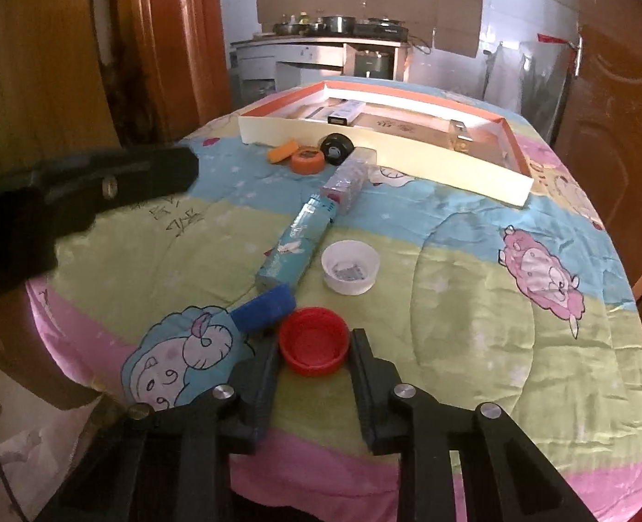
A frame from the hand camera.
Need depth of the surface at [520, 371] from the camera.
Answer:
11 cm.
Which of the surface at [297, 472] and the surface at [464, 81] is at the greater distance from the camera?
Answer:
Farther: the surface at [464, 81]
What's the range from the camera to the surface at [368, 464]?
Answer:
The surface at [368, 464] sits about 9 cm away.
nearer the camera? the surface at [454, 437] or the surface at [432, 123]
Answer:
The surface at [454, 437] is nearer.
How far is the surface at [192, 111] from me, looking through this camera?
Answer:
Looks like 34 cm.
